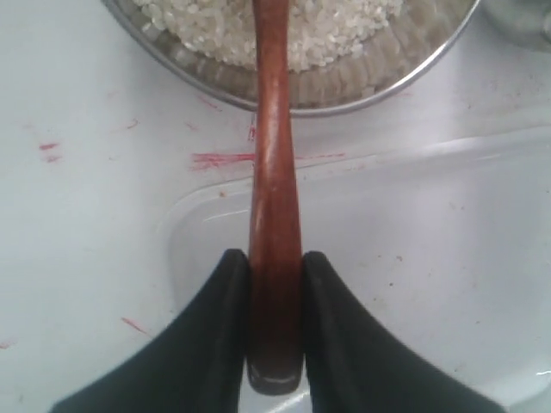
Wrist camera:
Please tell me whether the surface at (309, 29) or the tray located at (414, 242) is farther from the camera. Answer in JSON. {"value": "tray located at (414, 242)"}
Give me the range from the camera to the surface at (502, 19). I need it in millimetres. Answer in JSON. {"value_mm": 212}
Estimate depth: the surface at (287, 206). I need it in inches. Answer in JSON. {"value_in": 4.3}
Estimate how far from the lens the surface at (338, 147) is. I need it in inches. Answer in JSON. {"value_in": 8.7}
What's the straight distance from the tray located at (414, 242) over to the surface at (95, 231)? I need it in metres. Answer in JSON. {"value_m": 0.172}
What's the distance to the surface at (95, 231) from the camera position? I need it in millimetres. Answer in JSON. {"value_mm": 191}
